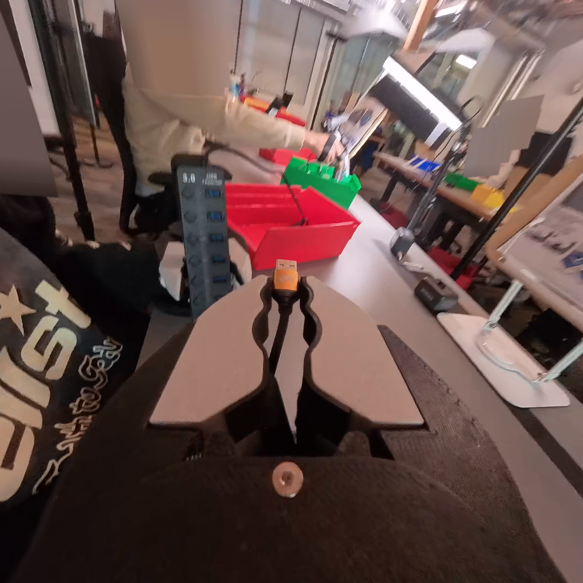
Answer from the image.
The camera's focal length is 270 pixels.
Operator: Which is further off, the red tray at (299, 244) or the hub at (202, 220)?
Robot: The red tray
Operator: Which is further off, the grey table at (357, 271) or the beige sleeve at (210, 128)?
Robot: The beige sleeve
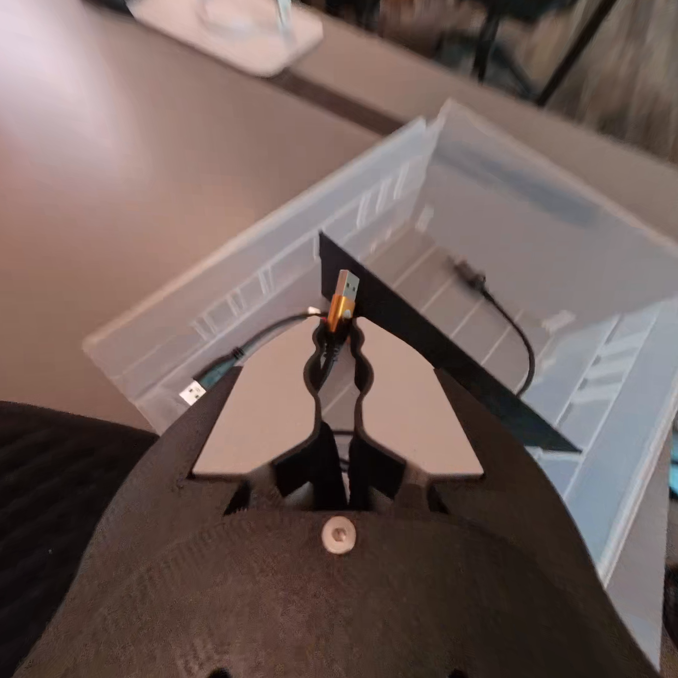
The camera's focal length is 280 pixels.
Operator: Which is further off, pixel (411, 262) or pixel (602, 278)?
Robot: Pixel (411, 262)
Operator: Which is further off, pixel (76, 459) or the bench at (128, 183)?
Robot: The bench at (128, 183)
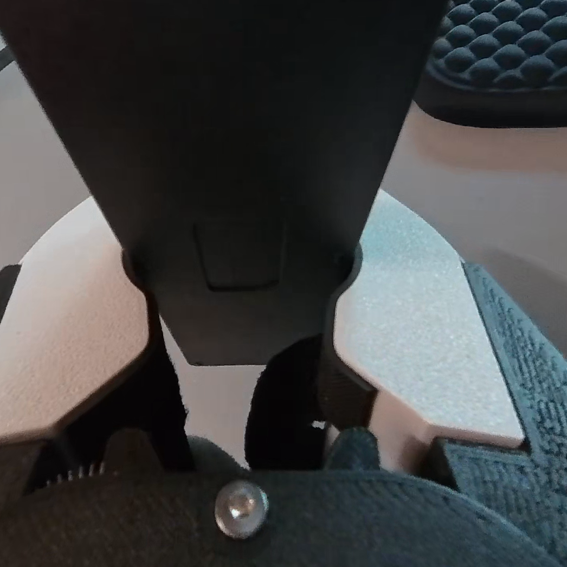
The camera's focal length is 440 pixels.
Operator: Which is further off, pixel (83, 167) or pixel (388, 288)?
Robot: Pixel (388, 288)
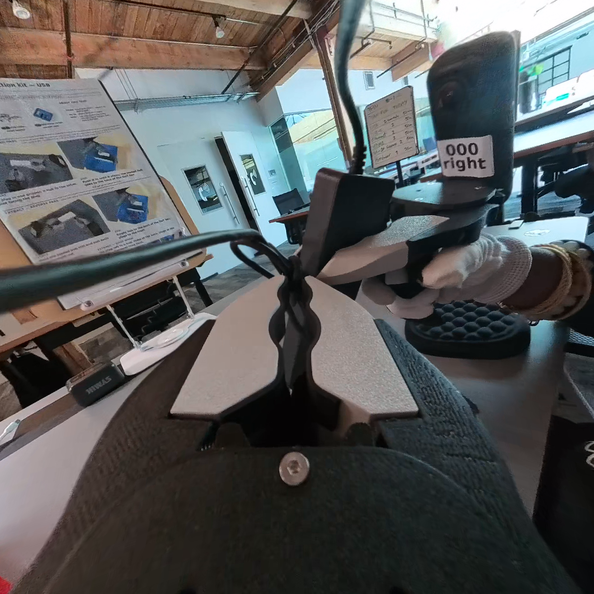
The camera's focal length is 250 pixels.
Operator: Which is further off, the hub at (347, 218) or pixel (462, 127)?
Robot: Pixel (462, 127)
